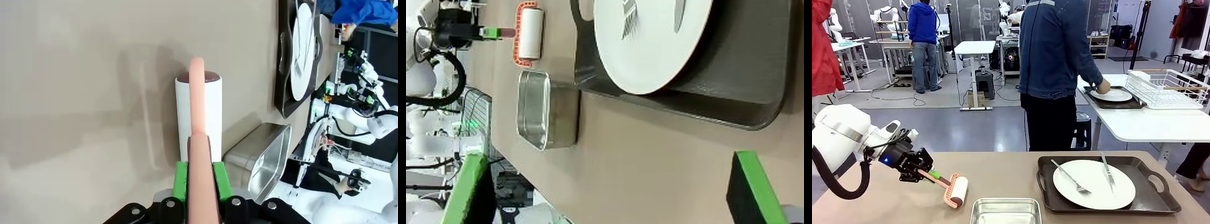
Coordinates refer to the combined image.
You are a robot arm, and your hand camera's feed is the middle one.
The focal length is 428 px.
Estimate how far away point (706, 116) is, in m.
0.37
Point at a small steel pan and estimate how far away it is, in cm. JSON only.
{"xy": [546, 109], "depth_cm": 66.3}
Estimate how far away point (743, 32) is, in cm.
36.8
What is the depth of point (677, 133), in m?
0.44
